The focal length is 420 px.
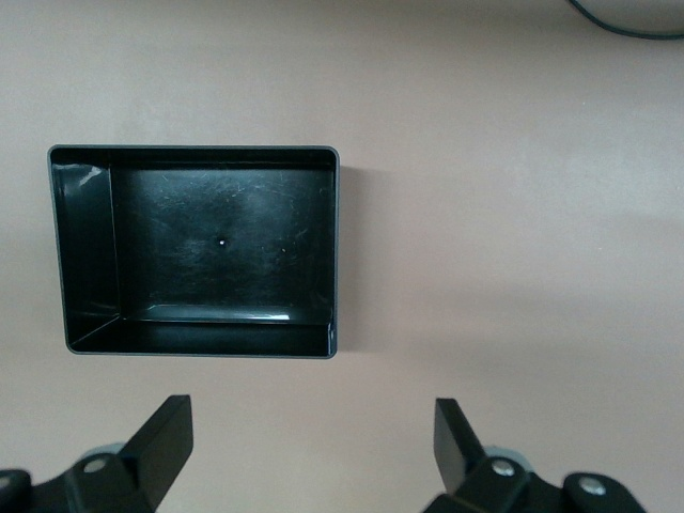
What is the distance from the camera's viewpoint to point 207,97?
0.544 meters

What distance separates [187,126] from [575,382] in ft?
2.126

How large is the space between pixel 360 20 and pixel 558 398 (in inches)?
23.11

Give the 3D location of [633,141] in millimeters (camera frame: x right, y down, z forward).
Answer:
(382, -154, 542)

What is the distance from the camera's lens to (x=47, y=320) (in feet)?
1.941

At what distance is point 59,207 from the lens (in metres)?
0.460

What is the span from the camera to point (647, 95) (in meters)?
0.533

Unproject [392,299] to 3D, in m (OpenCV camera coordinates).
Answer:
(0.067, 0.058, 0.577)

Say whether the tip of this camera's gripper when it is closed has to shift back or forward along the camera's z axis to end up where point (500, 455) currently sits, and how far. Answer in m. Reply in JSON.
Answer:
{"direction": "back", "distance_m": 0.057}

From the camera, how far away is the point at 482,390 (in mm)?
593

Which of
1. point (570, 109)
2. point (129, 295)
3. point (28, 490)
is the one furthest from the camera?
point (129, 295)

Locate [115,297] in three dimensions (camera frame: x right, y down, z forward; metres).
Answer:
(-0.318, 0.055, 0.572)

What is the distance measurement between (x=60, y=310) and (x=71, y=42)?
366mm

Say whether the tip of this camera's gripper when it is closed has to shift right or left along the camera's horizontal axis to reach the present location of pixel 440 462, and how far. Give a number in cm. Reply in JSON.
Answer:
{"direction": "right", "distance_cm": 4.3}

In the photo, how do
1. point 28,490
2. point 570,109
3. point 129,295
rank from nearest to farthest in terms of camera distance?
point 28,490 → point 570,109 → point 129,295

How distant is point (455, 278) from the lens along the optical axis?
57.1 cm

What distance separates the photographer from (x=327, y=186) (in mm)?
555

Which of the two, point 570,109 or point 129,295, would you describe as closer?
point 570,109

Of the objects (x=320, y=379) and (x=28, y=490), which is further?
(x=320, y=379)

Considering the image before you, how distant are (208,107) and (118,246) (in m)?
0.229

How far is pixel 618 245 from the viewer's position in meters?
0.561

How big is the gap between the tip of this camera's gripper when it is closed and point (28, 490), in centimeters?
9.2

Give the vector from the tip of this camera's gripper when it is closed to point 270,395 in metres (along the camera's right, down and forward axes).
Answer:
(-0.097, 0.141, 0.437)

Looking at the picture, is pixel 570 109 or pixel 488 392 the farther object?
pixel 488 392

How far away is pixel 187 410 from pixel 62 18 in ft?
2.020

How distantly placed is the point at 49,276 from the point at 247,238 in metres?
0.291

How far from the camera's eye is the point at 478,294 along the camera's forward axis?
0.574 m
